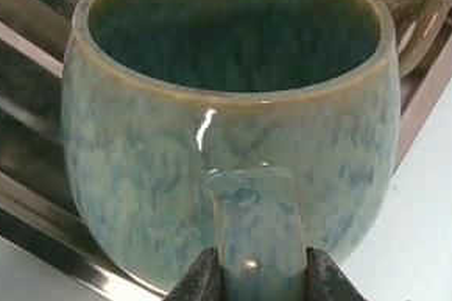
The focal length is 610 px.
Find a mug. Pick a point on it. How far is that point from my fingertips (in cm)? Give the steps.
Where the fingertips would meet: at (261, 254), depth ≈ 14.9 cm
Mug: at (229, 77), depth ≈ 22.2 cm
Ahead = object depth − fingertip depth = 22.2 − 14.9 = 7.3 cm
Right of the fingertips ≈ -1.2 cm
Down from the fingertips ≈ -5.6 cm
Distance = √(ahead² + right² + down²) = √(7.3² + (-1.2)² + (-5.6)²) = 9.3 cm
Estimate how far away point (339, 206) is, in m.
0.16
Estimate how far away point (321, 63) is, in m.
0.21
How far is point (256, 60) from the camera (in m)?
0.22
